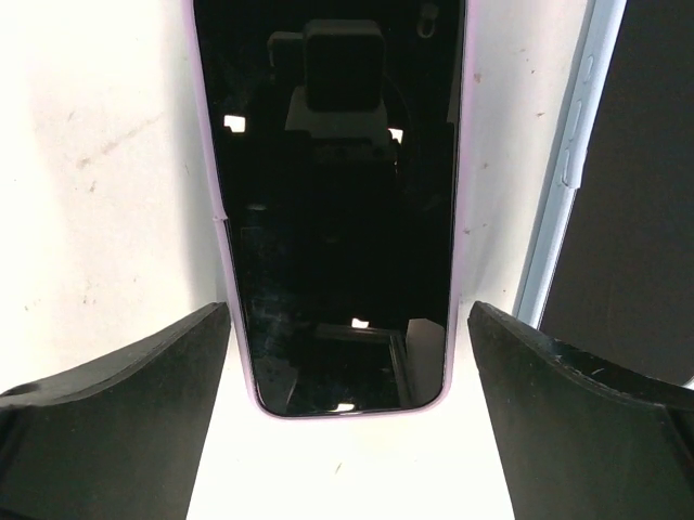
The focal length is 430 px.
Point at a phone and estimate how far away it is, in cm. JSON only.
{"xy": [329, 100], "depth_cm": 11.0}
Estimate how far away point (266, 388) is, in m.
0.150
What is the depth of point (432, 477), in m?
0.200
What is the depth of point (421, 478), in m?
0.200
